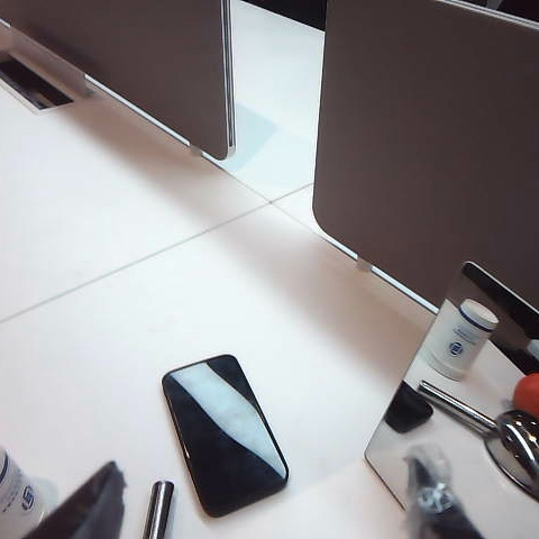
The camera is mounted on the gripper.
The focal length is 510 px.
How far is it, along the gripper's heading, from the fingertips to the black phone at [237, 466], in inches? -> Around 9 in.
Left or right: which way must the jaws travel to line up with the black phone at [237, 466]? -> Left.
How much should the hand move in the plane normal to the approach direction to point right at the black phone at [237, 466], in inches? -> Left: 3 in, down: 12 in.
